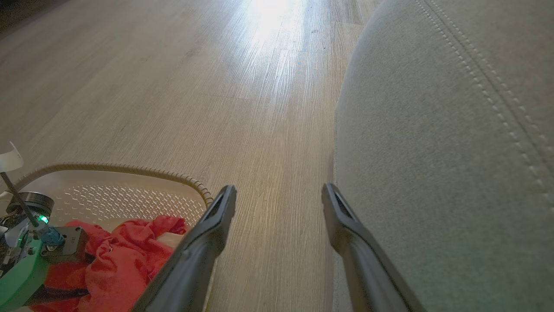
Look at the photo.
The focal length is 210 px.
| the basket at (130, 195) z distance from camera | 12.0 in. |
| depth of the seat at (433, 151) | 5.4 in. |
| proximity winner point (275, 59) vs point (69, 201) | Point (69, 201). |
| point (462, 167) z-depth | 4.5 in. |
